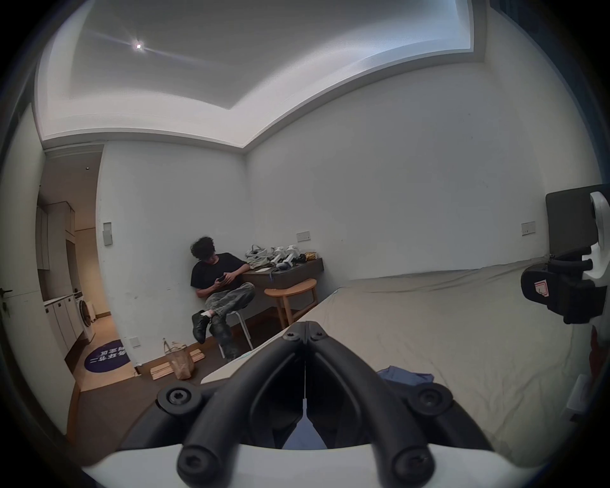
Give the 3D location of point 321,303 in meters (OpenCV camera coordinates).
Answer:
(0.120, 0.424, 1.252)

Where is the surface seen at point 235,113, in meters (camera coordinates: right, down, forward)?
(-0.864, -1.620, 1.733)

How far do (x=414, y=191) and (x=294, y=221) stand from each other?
126.9 centimetres

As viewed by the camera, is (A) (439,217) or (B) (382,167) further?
(B) (382,167)

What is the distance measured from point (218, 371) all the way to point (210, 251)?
4.165ft

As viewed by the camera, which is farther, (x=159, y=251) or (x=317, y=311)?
(x=159, y=251)

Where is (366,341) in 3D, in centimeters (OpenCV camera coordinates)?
(26.4, 42.1, 68.2)

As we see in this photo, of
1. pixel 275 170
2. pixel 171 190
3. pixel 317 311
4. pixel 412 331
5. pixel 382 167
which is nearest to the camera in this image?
pixel 412 331

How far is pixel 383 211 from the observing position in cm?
142.8

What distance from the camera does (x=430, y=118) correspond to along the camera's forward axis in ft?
3.34

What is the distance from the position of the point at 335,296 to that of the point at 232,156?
2235 mm

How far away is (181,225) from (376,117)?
219.9 cm

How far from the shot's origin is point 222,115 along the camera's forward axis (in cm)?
167.9

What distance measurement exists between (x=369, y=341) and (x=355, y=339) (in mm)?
67

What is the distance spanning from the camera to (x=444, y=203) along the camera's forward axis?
1.11 metres

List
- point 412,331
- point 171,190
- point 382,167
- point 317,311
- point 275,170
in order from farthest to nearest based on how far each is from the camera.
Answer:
1. point 275,170
2. point 171,190
3. point 382,167
4. point 317,311
5. point 412,331

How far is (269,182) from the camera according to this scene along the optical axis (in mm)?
2145

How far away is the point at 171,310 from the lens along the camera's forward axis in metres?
1.39

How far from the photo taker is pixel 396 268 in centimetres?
142.4

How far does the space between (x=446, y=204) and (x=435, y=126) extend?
66.6cm

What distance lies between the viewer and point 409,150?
1.20 m

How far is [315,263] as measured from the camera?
176.8 centimetres

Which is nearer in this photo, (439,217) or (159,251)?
(439,217)
